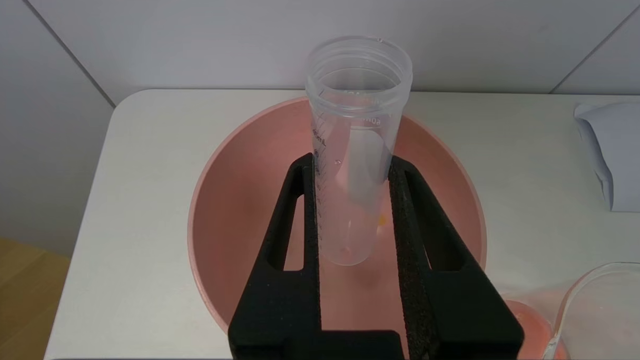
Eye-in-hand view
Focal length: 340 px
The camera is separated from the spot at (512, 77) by 29 centimeters.
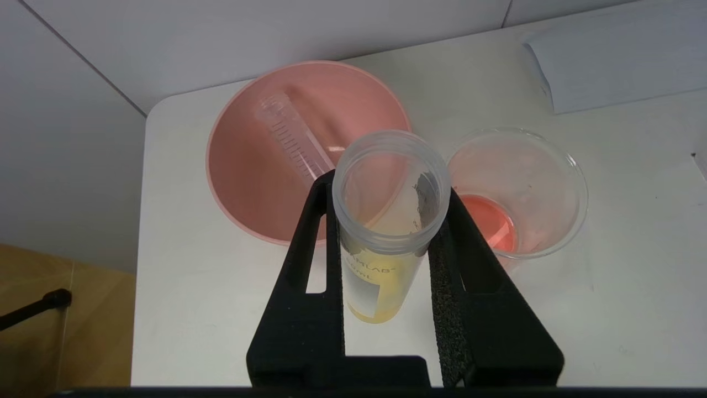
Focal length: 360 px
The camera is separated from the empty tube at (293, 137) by 29 centimeters.
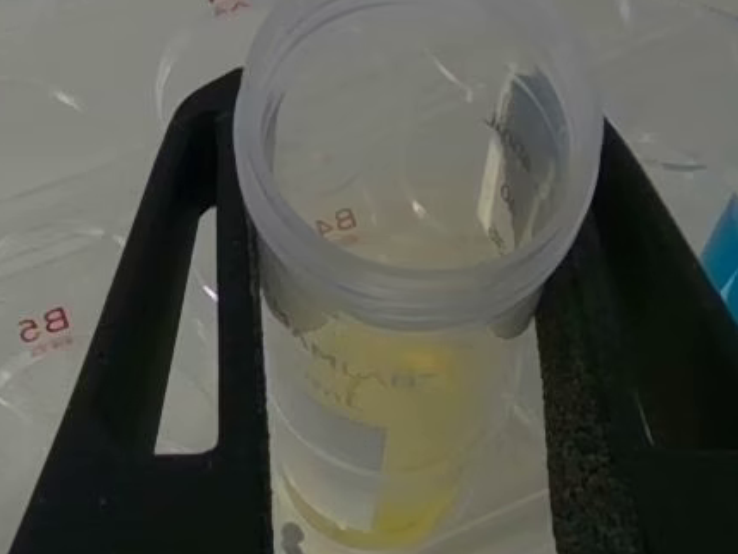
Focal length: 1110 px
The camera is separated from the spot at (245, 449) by 8 centimeters.
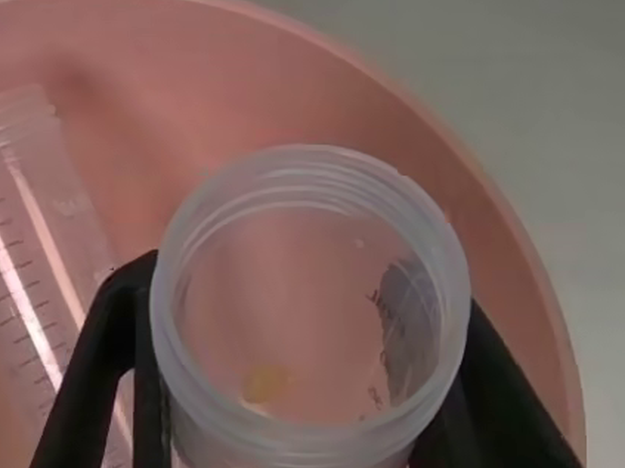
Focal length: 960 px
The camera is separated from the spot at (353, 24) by 27 centimeters.
